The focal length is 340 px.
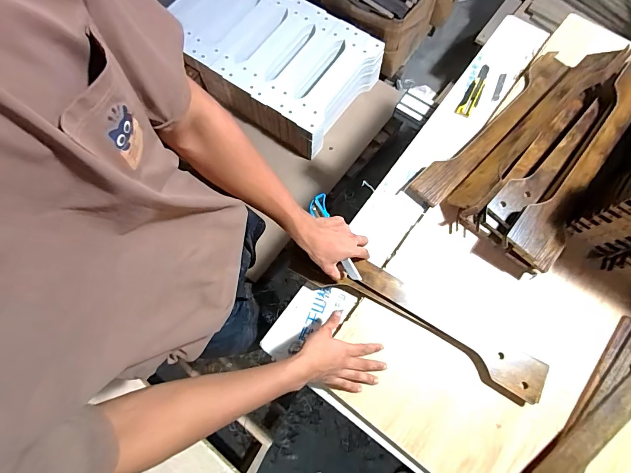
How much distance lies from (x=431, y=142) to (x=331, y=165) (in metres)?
0.72

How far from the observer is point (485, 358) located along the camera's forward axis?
67.5cm

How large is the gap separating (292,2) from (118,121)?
1587mm

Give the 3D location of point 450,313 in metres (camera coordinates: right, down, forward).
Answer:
(0.280, 0.160, 0.710)

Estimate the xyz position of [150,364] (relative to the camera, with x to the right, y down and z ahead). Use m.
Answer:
(-0.225, 0.174, 0.466)

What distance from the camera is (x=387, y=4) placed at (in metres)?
1.43

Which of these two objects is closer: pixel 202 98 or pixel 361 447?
pixel 202 98

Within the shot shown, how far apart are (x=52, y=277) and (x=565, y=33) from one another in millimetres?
1278

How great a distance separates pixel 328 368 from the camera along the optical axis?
0.60 metres

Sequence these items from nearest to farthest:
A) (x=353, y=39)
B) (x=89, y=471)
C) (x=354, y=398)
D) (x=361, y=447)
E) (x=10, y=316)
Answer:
(x=10, y=316) < (x=89, y=471) < (x=354, y=398) < (x=361, y=447) < (x=353, y=39)

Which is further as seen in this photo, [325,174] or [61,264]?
[325,174]

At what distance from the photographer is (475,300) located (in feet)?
2.38

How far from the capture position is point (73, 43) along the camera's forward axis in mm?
251

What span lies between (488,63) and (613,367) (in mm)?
782

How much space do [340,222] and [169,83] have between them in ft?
1.29

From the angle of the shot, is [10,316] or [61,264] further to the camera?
[61,264]

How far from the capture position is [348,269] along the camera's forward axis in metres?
0.68

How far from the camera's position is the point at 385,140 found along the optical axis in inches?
61.12

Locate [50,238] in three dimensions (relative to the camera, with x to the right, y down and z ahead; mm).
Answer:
(-206, 2, 266)

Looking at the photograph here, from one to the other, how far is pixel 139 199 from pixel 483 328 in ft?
2.22

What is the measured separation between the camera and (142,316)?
398mm

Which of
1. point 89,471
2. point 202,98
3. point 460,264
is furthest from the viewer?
point 460,264

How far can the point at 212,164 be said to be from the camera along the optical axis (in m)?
0.49
